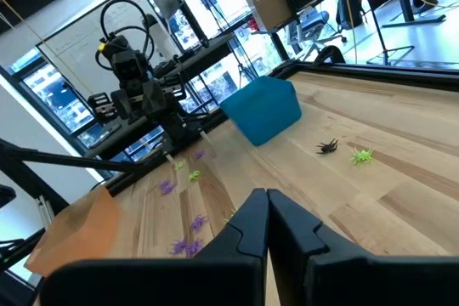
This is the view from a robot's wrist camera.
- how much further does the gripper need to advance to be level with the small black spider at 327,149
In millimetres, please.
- 275 mm.
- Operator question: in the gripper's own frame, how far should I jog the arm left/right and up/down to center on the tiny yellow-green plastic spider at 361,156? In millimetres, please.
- Right by 136 mm and down by 70 mm.
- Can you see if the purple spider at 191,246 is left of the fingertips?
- Yep.
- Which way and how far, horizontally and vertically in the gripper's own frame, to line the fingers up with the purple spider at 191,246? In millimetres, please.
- Left by 84 mm and down by 201 mm.
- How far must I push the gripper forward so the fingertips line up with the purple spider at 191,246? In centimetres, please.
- 21.6 cm.
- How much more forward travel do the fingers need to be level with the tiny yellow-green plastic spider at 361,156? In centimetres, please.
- 22.4 cm.
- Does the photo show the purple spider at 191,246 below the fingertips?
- Yep.
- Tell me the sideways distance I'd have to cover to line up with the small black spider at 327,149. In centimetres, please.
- Right by 10.8 cm.
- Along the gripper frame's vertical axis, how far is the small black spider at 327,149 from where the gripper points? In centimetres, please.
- Down by 7.8 cm.
